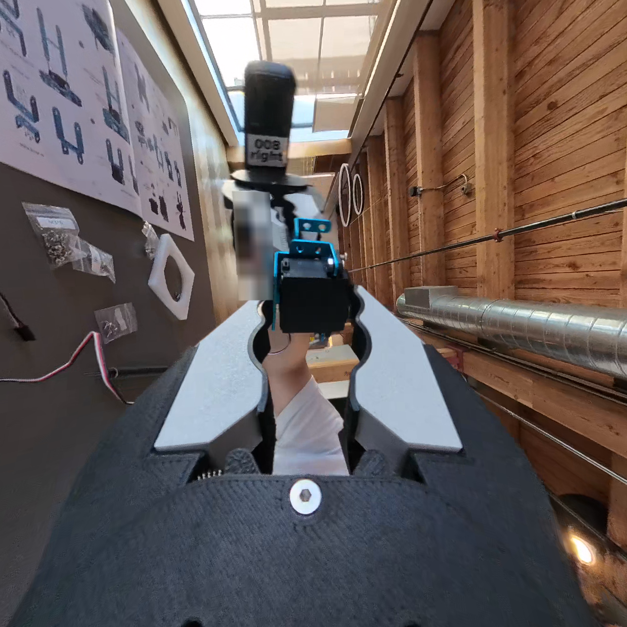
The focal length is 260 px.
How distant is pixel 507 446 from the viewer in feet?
0.204

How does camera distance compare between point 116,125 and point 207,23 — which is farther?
point 207,23

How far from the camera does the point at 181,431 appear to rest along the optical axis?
0.066 m

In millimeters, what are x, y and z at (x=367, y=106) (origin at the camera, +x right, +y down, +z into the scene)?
(939, -3587, 4568)

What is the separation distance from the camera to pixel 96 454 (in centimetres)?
6.2

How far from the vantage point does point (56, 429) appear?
0.247 meters

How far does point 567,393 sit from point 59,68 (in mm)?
2436

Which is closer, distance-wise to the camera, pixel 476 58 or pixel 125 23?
pixel 125 23

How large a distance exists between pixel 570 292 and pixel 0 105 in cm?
296.5

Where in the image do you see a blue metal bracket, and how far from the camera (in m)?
(305, 251), 0.146 m

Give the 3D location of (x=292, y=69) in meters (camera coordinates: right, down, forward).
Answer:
(-0.328, -3.860, 4.160)

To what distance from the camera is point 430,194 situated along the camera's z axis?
3.688 metres

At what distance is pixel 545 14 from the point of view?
6.926ft

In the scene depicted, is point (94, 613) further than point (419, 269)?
No

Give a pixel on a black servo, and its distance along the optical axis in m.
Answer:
(312,305), 0.142 m

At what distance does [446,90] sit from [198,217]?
429.9 cm

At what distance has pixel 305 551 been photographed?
43mm

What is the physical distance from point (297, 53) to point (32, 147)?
5.268 meters

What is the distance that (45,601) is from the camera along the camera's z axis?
0.042 meters
